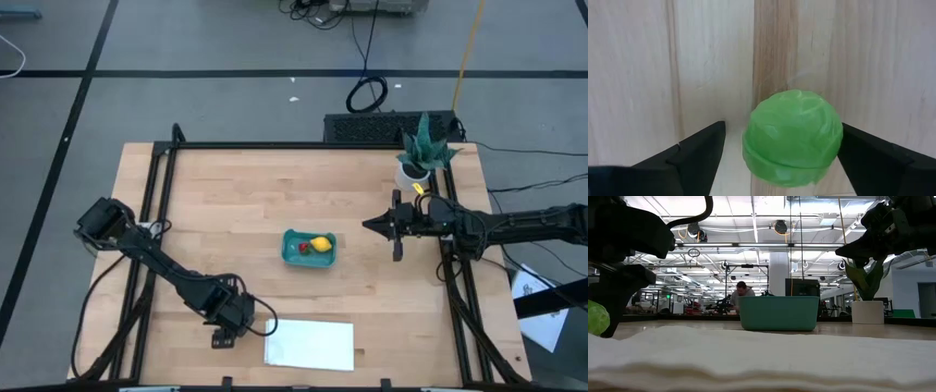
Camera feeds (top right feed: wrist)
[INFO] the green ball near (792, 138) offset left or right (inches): 0.1 right
